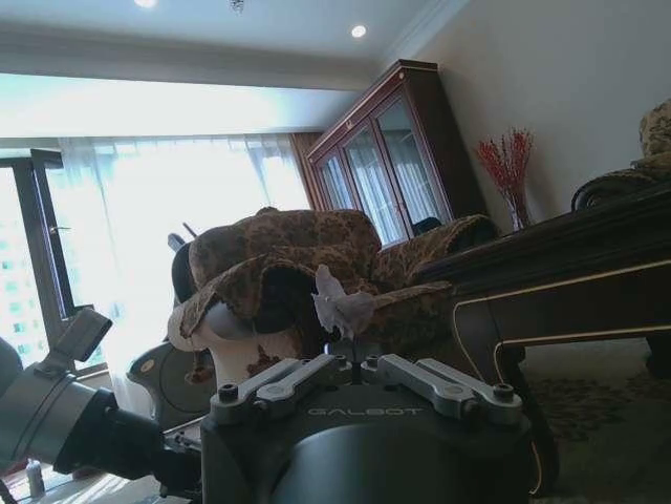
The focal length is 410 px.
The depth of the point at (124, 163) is 139 in.
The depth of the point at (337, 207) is 163 in.
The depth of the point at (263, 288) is 43 in.
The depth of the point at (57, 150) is 130 in.
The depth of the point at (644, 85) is 87 in.
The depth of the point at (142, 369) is 99 in.
